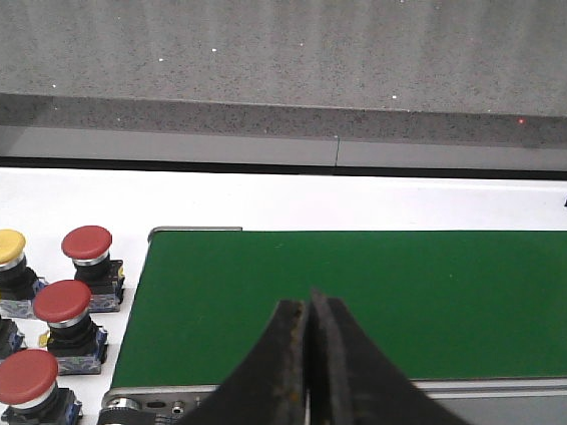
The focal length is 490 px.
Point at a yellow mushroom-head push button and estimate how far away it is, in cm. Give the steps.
Pixel: (17, 283)
Opposite edges: (0, 230), (30, 317)
Apparent size = √((30 - 0)² + (317 - 230)²) = 92 px
True size ≈ 8.0 cm
Depth = focal length · true size / apparent size = 490 · 8.0 / 92 = 42.6 cm
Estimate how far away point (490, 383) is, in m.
0.331
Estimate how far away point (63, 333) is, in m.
0.361
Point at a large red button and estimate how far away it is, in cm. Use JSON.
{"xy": [61, 301], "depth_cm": 35.3}
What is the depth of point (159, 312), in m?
0.358
